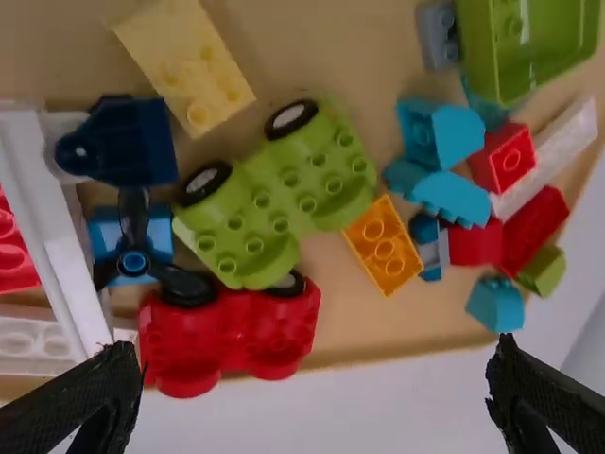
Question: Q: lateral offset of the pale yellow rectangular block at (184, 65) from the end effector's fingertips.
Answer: left by 1.9 in

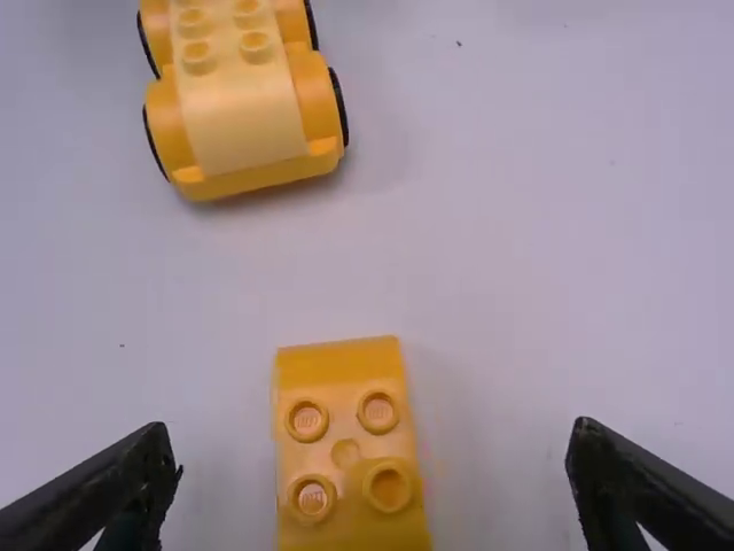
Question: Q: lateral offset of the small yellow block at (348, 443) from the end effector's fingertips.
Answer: left by 0.2 in

